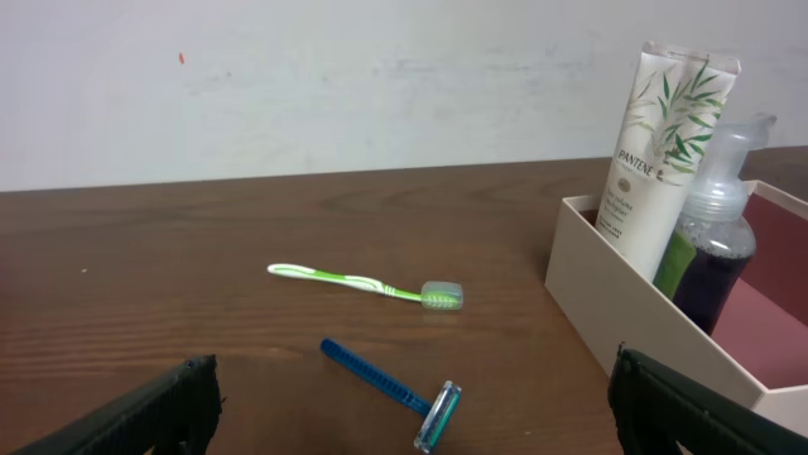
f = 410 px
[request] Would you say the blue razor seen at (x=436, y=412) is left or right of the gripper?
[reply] Going by the photo, right.
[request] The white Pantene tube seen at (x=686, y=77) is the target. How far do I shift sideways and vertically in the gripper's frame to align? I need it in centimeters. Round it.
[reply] It's 16 centimeters right and 5 centimeters up.
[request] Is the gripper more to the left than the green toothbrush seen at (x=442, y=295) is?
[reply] yes
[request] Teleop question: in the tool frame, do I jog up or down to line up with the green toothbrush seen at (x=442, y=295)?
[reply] Shift down.
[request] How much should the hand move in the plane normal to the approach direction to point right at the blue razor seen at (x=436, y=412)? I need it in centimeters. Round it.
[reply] You'd move 2 centimeters right and 15 centimeters down.
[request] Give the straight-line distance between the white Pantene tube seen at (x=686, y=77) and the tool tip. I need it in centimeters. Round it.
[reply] 25 centimeters, roughly.
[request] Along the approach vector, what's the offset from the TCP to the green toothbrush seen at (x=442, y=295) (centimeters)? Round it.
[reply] 22 centimeters in the pointing direction.
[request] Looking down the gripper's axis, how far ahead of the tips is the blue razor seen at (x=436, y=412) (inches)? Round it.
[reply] Looks like 4 inches.
